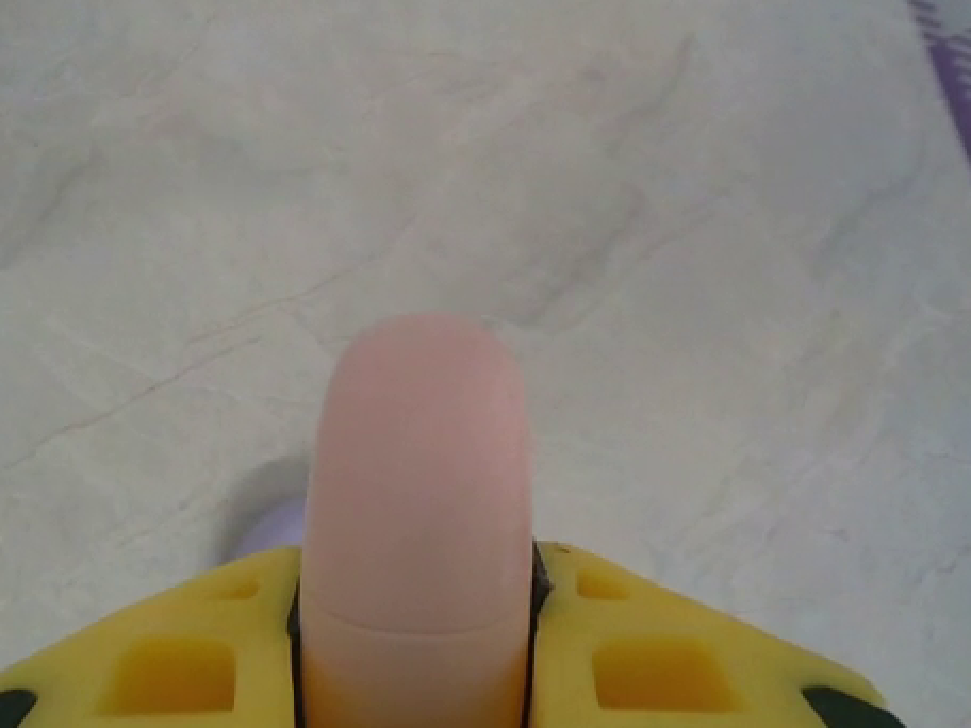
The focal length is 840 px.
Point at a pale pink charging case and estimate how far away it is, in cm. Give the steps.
Position in the image: (416, 494)
Edges: (303, 552), (531, 552)
Apparent size = 531 - 303 = 228 px
Physical size ~ 1.9 cm
Depth = focal length * physical size / apparent size = 840 * 1.9 / 228 = 7.0 cm
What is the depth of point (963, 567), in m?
0.418
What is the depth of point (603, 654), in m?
0.068
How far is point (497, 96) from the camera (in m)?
0.313
